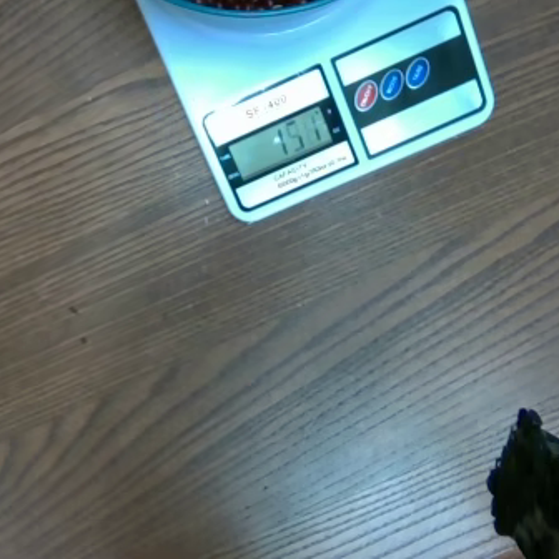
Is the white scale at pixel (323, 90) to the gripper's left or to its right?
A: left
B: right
B
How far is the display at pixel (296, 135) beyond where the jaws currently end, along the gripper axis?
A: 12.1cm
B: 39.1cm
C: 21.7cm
C
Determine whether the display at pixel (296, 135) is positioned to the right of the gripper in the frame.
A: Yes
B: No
A
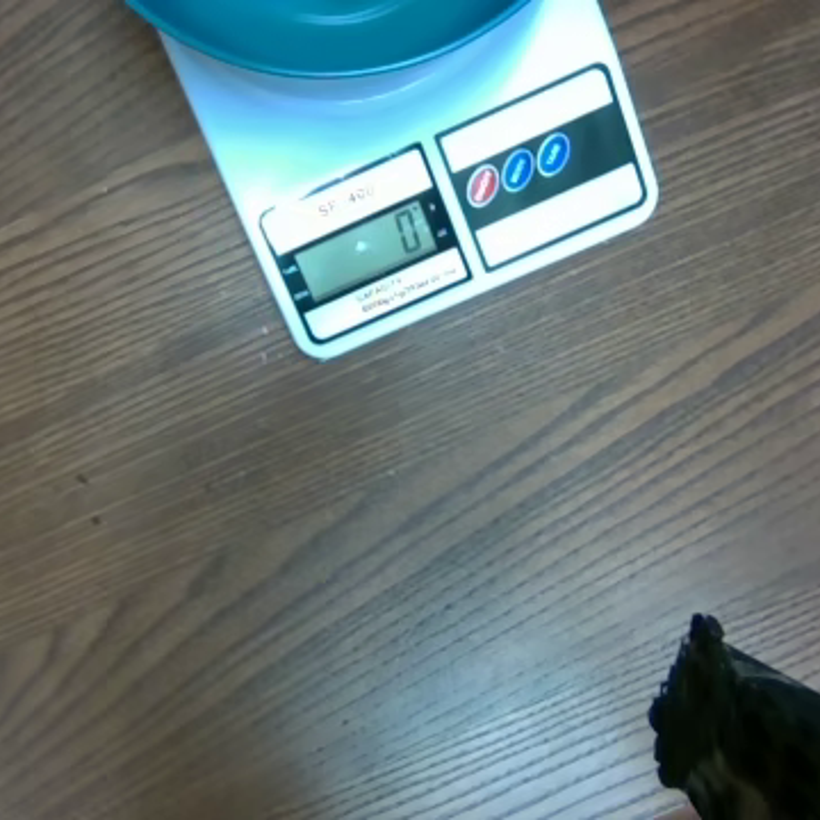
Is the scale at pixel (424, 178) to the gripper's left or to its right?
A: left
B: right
B
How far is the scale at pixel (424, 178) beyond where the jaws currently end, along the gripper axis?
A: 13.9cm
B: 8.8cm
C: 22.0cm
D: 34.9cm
C
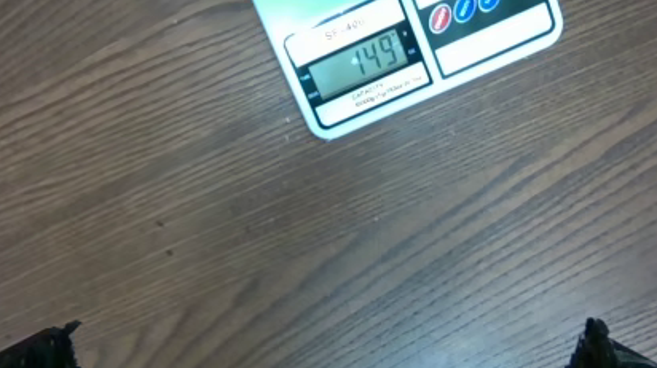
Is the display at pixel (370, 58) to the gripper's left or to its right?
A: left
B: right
B
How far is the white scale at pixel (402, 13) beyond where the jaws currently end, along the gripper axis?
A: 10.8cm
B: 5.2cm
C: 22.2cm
C
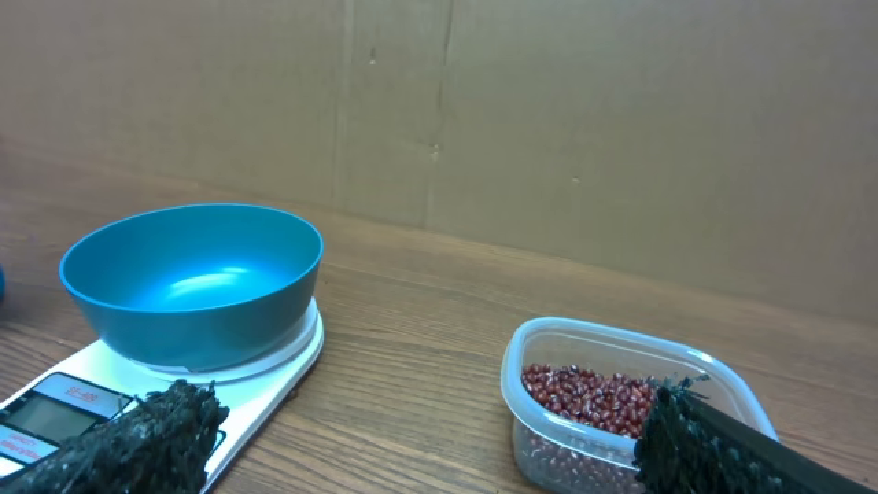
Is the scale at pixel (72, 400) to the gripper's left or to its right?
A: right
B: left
B
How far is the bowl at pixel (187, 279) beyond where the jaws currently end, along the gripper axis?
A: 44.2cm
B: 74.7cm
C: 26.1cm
C
